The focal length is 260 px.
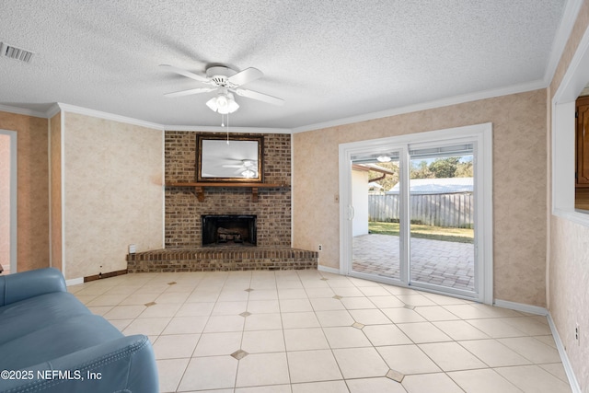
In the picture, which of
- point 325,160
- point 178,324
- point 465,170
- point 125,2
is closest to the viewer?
point 125,2

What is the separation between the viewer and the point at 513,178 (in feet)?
9.62

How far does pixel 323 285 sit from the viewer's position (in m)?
3.74

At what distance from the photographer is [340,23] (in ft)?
6.19

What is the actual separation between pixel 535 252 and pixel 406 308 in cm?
153

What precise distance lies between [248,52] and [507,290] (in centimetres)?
378

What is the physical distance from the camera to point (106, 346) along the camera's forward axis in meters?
1.10

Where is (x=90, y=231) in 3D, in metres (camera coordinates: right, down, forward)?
(-3.13, 0.54, 3.95)

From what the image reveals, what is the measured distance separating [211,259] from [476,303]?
389cm

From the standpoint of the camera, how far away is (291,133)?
16.0 feet

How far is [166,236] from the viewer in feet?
15.7

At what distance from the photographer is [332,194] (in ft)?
14.5

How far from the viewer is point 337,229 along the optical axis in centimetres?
438

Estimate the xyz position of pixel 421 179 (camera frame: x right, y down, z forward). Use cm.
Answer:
(180, -24, 366)

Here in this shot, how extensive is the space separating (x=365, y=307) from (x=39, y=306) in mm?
2969

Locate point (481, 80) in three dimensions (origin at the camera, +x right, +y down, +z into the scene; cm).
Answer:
(205, -127, 281)

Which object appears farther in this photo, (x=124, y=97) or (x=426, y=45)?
(x=124, y=97)

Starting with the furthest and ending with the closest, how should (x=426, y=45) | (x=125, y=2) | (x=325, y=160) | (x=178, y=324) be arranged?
(x=325, y=160) → (x=178, y=324) → (x=426, y=45) → (x=125, y=2)

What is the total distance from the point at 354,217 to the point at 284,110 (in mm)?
2040

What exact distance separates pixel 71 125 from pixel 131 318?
300 cm

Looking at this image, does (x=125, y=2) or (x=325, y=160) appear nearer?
(x=125, y=2)

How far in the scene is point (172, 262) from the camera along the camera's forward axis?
4391 mm

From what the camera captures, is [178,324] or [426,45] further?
[178,324]
